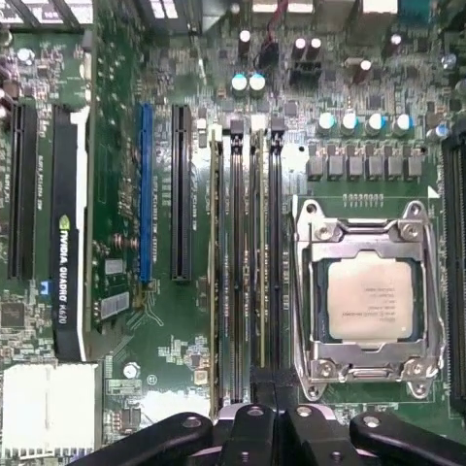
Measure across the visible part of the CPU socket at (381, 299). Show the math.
Real span ≈ 7.5 cm
Endpoints: (292, 299), (438, 299)
Span in the image = 438 - 292 = 146 px
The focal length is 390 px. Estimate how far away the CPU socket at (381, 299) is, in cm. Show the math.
Distance = focal length × real span / span in the image = 390 × 7.5 / 146 = 20.0 cm
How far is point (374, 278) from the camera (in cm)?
19.4
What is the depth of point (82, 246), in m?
0.13
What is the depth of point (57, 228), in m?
0.13
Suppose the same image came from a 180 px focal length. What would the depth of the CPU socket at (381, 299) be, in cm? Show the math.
Distance = focal length × real span / span in the image = 180 × 7.5 / 146 = 9.2 cm
